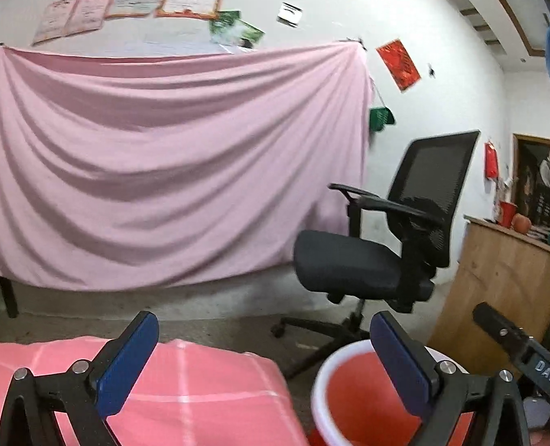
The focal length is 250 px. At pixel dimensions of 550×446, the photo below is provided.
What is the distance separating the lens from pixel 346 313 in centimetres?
132.7

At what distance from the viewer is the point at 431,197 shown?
684 mm

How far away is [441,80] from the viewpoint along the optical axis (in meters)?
1.39

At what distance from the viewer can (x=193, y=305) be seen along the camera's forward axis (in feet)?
3.50

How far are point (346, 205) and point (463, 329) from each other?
67.9 centimetres

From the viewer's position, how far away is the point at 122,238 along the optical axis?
81.0 centimetres

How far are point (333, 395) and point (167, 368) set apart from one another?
0.750ft

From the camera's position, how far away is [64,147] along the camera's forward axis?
64.9 cm

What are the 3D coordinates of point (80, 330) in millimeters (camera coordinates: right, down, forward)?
(-895, 483, 810)

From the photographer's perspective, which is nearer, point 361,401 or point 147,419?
point 147,419

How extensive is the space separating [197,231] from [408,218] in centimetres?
74.7

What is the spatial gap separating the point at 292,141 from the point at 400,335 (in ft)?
3.35

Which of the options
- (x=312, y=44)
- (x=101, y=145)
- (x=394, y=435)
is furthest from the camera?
(x=312, y=44)

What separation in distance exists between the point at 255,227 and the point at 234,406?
0.84 m

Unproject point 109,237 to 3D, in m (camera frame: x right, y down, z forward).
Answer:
(-0.621, 0.046, 0.788)

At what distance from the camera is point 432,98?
1.38 meters

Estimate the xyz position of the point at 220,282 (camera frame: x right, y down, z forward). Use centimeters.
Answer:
(-24.8, 27.2, 109.0)

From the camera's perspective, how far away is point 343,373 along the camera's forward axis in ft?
1.04

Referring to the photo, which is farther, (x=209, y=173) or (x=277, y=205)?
(x=277, y=205)

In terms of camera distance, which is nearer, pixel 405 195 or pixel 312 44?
pixel 405 195

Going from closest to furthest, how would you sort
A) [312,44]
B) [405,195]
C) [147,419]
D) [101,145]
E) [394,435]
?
1. [147,419]
2. [394,435]
3. [101,145]
4. [405,195]
5. [312,44]

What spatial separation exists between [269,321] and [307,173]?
0.73 metres

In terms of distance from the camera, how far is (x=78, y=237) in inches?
28.96
